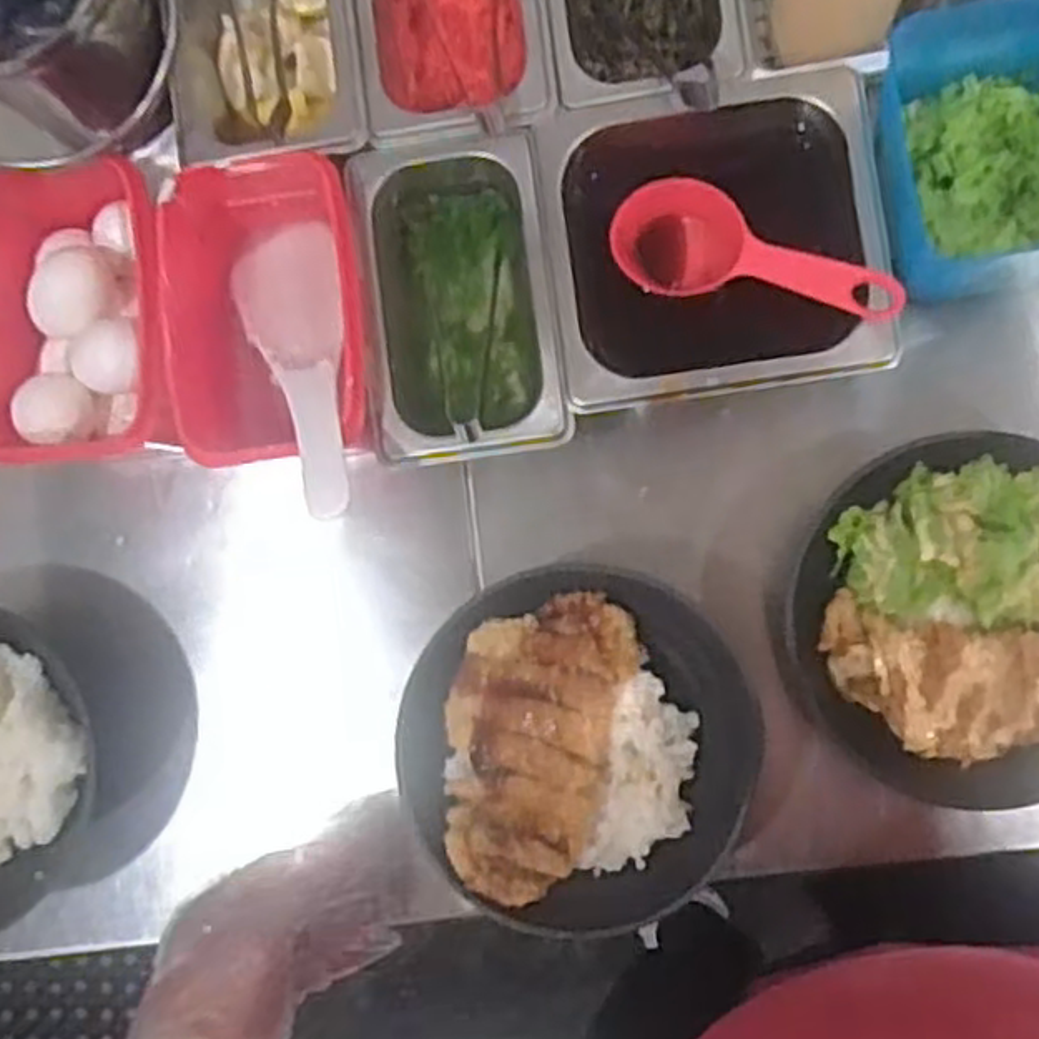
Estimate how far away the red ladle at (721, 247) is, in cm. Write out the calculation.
Endpoints: (608, 245), (899, 281)
Actual size ≈ 15.6 cm
Size in pixels = √((899 − 608)² + (281 − 245)²) = 293 px
Focal length ≈ 1090 px
Distance = focal length × actual size / size in pixels = 1090 × 15.6 / 293 = 58.0 cm
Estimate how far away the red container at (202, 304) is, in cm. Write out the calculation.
Endpoints: (263, 157), (263, 461)
Actual size ≈ 16.9 cm
Size in pixels = 461 − 157 = 304 px
Distance = focal length × actual size / size in pixels = 1090 × 16.9 / 304 = 60.6 cm
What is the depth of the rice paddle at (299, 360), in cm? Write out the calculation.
Endpoints: (287, 224), (316, 520)
Actual size ≈ 16.2 cm
Size in pixels = √((316 − 287)² + (520 − 224)²) = 297 px
Distance = focal length × actual size / size in pixels = 1090 × 16.2 / 297 = 59.5 cm
